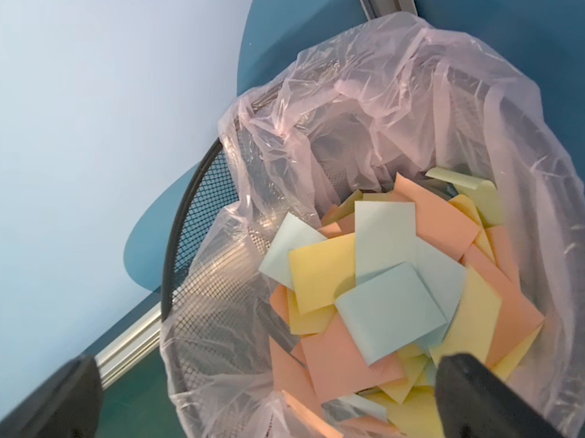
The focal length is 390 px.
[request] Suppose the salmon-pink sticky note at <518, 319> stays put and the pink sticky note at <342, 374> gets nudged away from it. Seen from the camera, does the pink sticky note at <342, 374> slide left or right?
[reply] left
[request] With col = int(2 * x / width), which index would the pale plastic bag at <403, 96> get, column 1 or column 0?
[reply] column 1
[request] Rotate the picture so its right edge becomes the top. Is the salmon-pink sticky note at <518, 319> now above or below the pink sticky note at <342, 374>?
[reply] above
